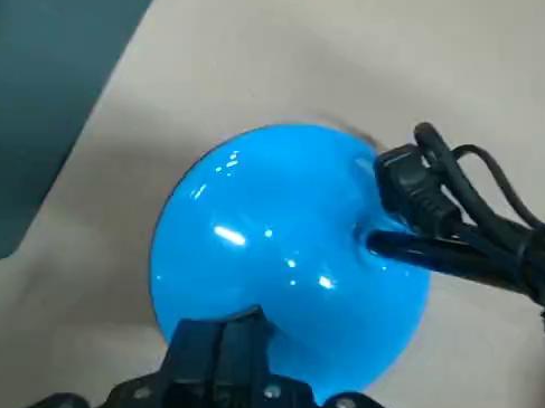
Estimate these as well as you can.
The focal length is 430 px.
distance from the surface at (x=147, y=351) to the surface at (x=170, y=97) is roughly 4.6 inches
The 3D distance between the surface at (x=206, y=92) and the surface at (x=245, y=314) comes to 4.0 inches.
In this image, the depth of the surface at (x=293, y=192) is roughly 8.0 inches.
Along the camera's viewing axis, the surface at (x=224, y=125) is 8.0 inches out.
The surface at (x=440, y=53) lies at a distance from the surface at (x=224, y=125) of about 4.8 inches.
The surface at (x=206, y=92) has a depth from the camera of 7.9 inches.
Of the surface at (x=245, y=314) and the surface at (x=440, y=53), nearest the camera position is the surface at (x=245, y=314).
